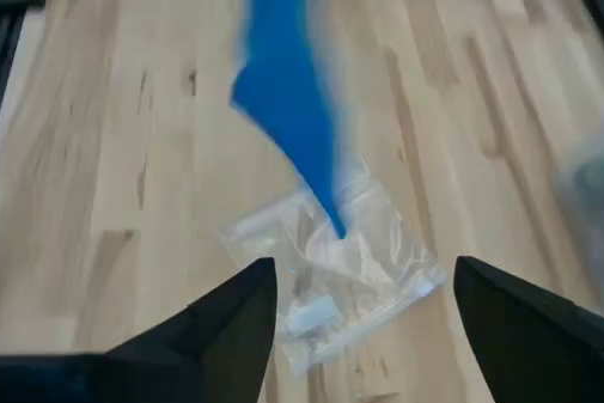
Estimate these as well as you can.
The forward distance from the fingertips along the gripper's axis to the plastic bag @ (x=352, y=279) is 21.6 centimeters.
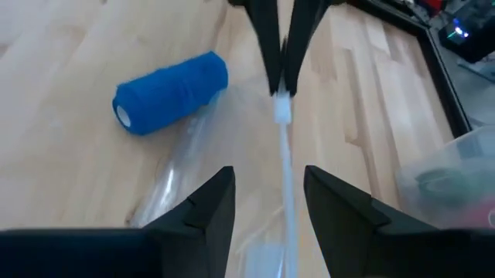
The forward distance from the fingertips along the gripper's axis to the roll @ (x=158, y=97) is 10.0 centimeters.
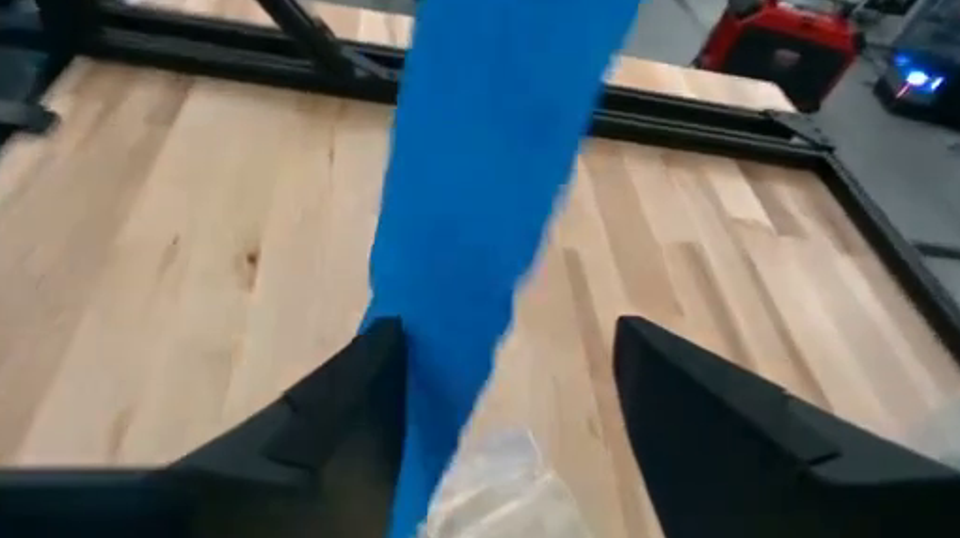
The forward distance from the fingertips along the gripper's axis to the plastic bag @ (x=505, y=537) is 14.3 centimeters.
